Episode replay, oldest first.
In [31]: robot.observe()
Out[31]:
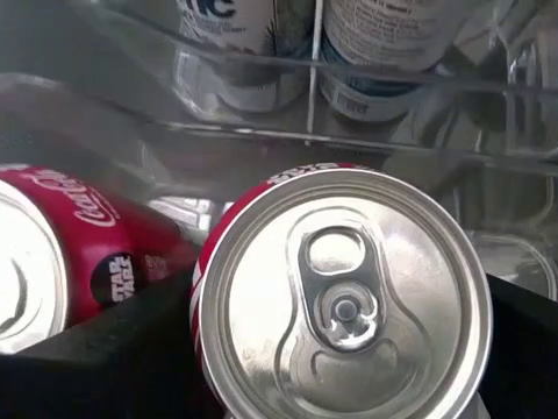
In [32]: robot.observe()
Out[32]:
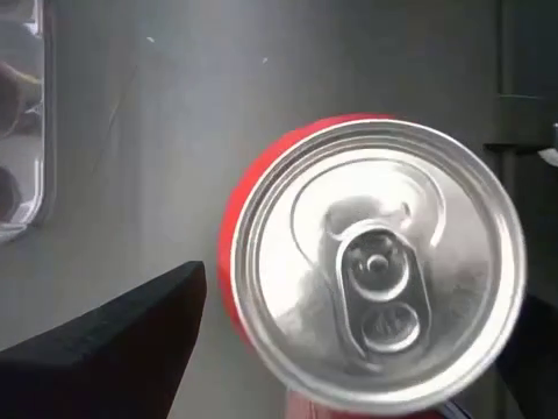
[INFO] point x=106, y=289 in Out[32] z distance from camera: 8 inches
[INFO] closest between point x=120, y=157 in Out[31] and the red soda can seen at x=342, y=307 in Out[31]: the red soda can seen at x=342, y=307 in Out[31]
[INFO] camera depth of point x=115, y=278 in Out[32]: 8 inches
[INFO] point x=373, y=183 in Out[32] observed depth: 3 inches
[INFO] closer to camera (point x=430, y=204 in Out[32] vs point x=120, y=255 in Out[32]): point x=430, y=204 in Out[32]
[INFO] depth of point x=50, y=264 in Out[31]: 3 inches
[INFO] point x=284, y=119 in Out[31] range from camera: 8 inches
